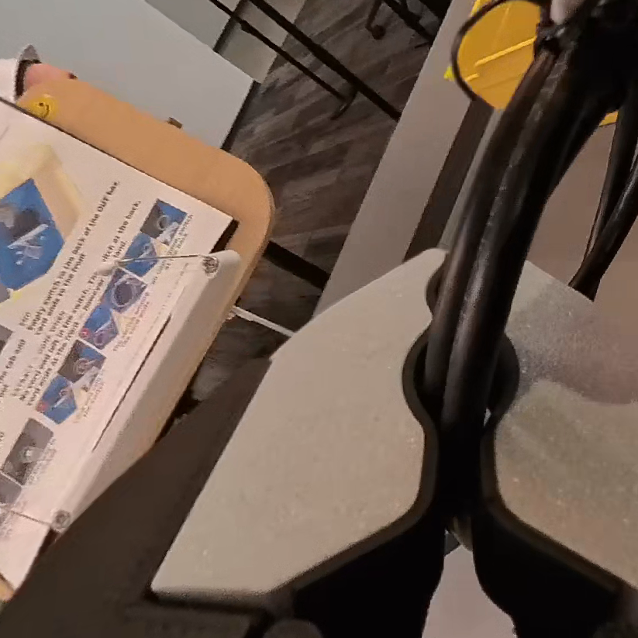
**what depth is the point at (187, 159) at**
49.3 cm

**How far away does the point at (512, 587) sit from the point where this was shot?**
6.9 cm

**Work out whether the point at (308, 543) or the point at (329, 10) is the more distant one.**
the point at (329, 10)

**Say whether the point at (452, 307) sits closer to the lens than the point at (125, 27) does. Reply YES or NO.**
YES

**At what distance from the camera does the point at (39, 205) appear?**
52.0 cm

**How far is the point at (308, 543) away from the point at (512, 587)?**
2.4 cm

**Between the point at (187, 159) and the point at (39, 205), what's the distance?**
11.5 cm

